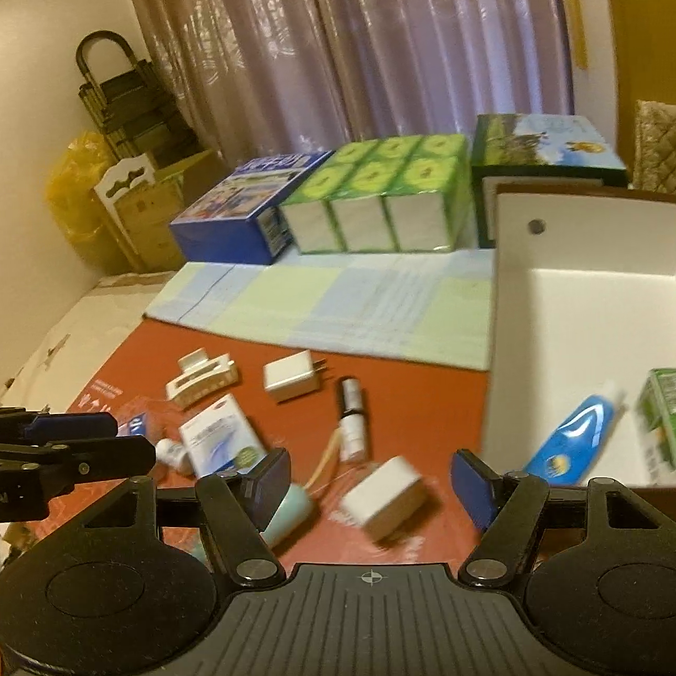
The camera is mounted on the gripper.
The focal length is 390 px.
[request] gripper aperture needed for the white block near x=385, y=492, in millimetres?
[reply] 57mm
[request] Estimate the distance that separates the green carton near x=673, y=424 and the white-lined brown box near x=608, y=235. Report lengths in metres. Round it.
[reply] 0.26m
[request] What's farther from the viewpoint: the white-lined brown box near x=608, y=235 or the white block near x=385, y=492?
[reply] the white-lined brown box
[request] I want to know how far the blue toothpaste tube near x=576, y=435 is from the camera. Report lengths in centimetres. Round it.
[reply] 28cm
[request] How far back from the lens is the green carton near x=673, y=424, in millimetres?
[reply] 220mm
